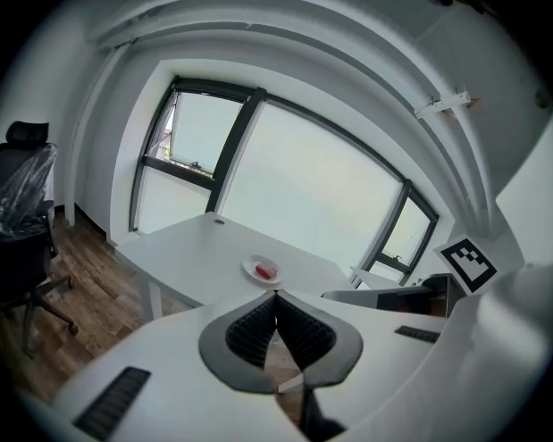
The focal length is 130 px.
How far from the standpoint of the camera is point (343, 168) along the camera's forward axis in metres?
1.070

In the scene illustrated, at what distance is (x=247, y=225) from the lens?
3.760ft

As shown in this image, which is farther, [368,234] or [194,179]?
[368,234]

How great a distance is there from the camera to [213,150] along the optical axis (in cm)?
108.0

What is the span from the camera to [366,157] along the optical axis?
1053mm

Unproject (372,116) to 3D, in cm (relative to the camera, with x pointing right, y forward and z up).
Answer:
(65.7, 67.2, 71.6)

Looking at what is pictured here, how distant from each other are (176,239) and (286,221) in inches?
34.52

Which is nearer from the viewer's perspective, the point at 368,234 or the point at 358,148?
the point at 358,148

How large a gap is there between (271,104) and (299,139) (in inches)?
15.56

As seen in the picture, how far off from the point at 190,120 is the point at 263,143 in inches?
30.97

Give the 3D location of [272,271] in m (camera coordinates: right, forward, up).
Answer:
(-0.015, 0.437, -0.172)

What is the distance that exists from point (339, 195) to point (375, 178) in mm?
431

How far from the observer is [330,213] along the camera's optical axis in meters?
1.153

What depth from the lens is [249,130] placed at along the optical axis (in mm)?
957

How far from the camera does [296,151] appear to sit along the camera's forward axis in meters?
1.027

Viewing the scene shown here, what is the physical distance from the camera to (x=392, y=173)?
42.15 inches

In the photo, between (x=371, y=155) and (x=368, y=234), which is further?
(x=368, y=234)

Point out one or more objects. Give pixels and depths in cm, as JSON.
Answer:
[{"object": "plate", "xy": [254, 263], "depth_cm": 45.4}]
